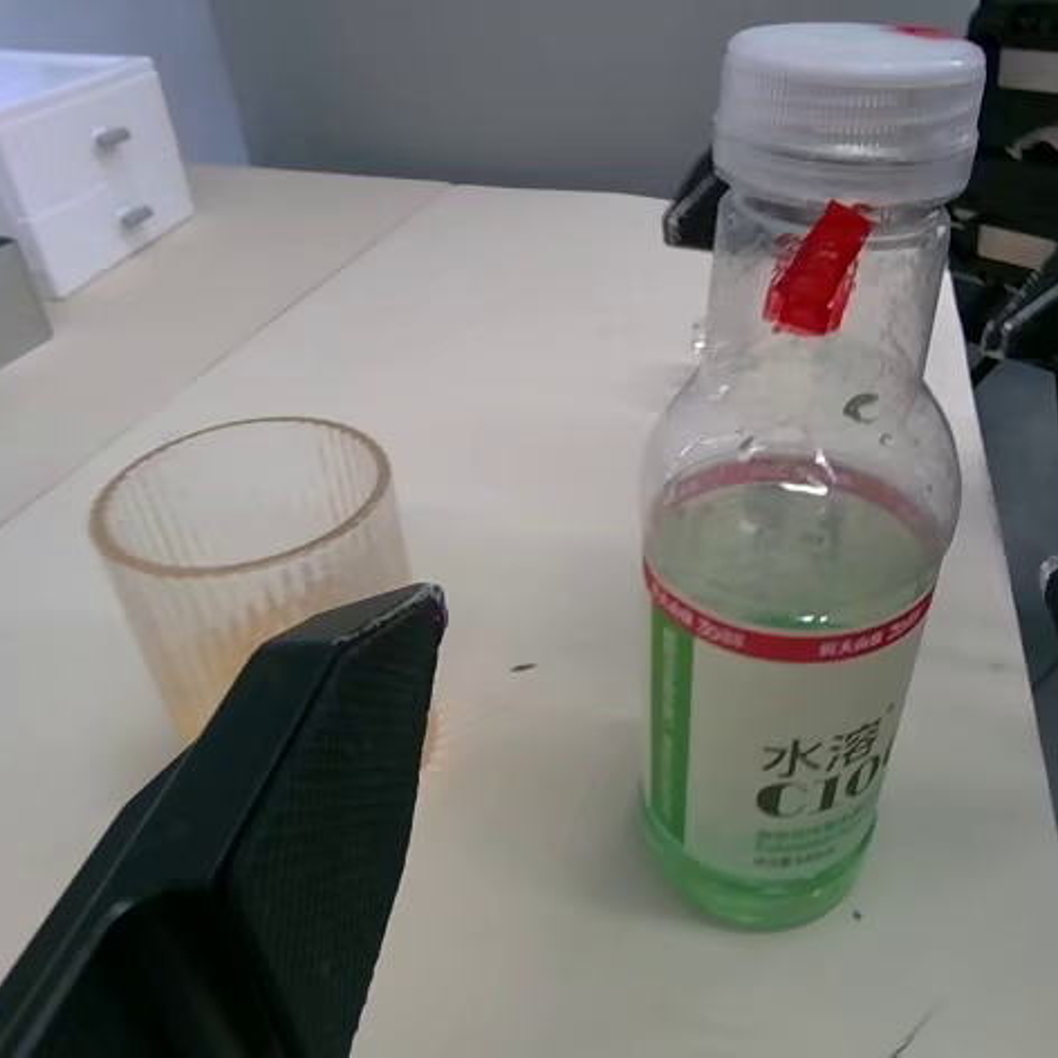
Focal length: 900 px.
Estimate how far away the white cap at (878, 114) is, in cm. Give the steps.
Actual size ≈ 3.8 cm
Edges: (721, 105), (976, 120)
Size in the image = √((976 - 721)² + (120 - 105)²) = 255 px
Depth = focal length × actual size / size in the image = 900 × 3.8 / 255 = 13.4 cm
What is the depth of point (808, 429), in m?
0.15
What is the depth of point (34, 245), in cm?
49.6
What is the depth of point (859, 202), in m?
0.13
